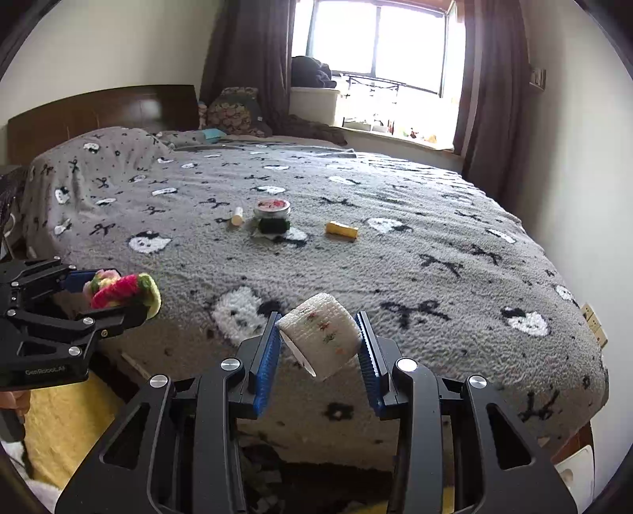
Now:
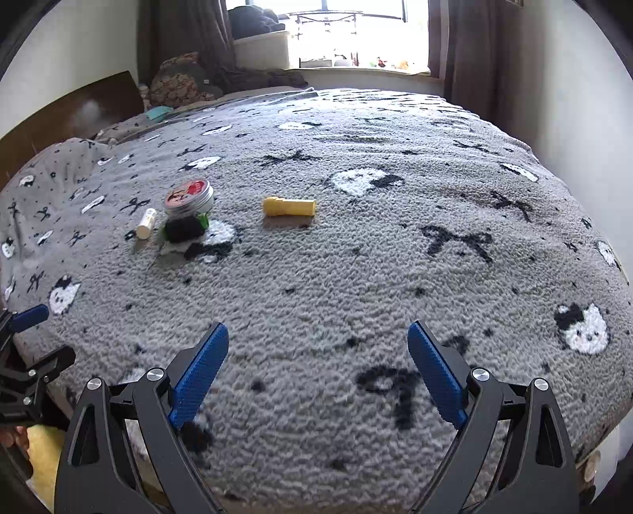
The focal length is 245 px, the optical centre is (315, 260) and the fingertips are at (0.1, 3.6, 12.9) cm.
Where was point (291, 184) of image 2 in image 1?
[341, 218]
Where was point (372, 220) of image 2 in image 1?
[390, 246]
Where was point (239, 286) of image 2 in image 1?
[313, 261]
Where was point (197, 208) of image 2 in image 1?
[280, 216]
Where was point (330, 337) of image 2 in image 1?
[366, 287]
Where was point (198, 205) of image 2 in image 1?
[281, 215]
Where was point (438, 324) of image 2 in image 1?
[422, 293]
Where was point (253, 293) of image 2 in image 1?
[322, 265]
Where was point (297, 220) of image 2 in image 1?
[346, 238]
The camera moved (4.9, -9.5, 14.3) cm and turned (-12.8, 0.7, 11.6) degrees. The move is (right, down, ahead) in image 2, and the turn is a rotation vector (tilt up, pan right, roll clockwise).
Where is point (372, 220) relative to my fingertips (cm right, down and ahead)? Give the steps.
Match in image 1: (390, 246)
Lens distortion: small
With the camera's turn undone = (390, 246) rotated by (12.8, -0.7, -11.6) degrees = (380, 174)
Parallax in y = 174 - 220 = -46 px
Pixels from centre = 174 - 260 = -86 px
Depth = (focal length × move down - pixels from centre × move ahead) / parallax = (245 × (-9.5) - (-86) × 14.3) / (-46) = (-2327.5 - (-1229.8)) / (-46) = -1097.7 / (-46) = 23.9 cm
Right of the camera = (x - centre x) × depth / focal length = (372 - 315) × 23.9 / 245 = 5.6 cm
Down from the camera = (y - centre y) × depth / focal length = (220 - 260) × 23.9 / 245 = -3.9 cm
Offset = (right, down, depth) - fingertips = (5.6, -3.9, 23.9) - (0.1, 3.6, 12.9) = (5.5, -7.5, 11.0) cm
Would the fingertips close on that exact spot? no
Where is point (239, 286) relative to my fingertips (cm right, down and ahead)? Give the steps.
Match in image 1: (313, 261)
Lens distortion: small
With the camera's turn undone = (313, 261) rotated by (12.8, -0.7, -11.6) degrees = (305, 206)
Parallax in y = 206 - 286 = -80 px
Pixels from centre = 206 - 260 = -54 px
Depth = (focal length × move down - pixels from centre × move ahead) / parallax = (245 × (-9.5) - (-54) × 14.3) / (-80) = (-2327.5 - (-772.2)) / (-80) = -1555.3 / (-80) = 19.4 cm
Right of the camera ≈ -6.3 cm
Down from the camera ≈ 2.2 cm
Offset = (right, down, depth) - fingertips = (-6.3, 2.2, 19.4) - (0.1, 3.6, 12.9) = (-6.4, -1.4, 6.5) cm
Would the fingertips close on that exact spot? no
